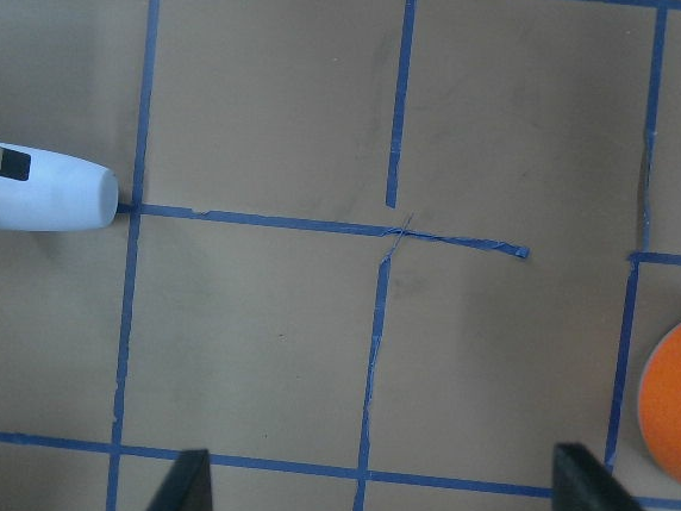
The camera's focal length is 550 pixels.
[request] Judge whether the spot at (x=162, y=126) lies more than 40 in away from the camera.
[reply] Nope
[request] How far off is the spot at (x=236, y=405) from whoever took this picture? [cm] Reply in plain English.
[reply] Looking through the camera, the spot at (x=236, y=405) is about 54.0 cm away.
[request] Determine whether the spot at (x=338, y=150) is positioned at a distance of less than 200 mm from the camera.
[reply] Nope
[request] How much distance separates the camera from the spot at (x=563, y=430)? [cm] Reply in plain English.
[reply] Seen from the camera, the spot at (x=563, y=430) lies at a depth of 53.6 cm.
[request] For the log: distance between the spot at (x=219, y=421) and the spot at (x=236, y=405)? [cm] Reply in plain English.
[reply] The segment joining the spot at (x=219, y=421) and the spot at (x=236, y=405) has a length of 2.3 cm.
